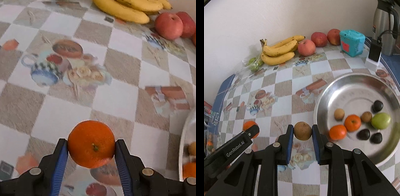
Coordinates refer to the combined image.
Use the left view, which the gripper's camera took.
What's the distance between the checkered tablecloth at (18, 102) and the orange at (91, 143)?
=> I get 13.8 centimeters.
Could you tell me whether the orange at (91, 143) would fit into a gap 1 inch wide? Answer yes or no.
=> No
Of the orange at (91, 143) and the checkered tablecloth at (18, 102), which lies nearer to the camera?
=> That's the orange.
